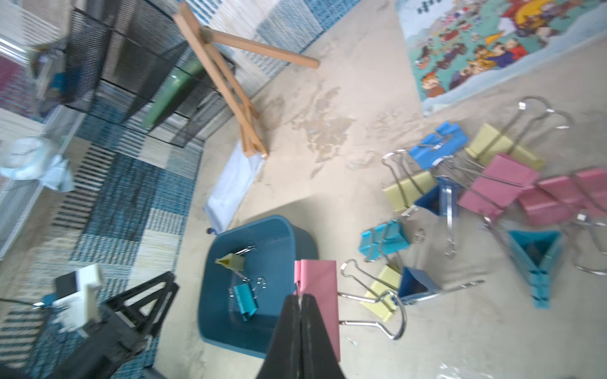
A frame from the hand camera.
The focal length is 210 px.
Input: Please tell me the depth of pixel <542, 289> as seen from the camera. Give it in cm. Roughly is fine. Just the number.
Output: 14
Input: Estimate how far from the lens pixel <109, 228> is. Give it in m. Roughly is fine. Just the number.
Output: 0.64
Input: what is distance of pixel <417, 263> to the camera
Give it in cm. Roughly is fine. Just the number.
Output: 23
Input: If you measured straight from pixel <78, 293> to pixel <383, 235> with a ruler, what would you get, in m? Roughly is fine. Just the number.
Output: 0.41
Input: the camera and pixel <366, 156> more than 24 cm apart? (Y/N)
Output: Y
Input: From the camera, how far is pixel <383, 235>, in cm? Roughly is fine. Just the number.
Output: 24
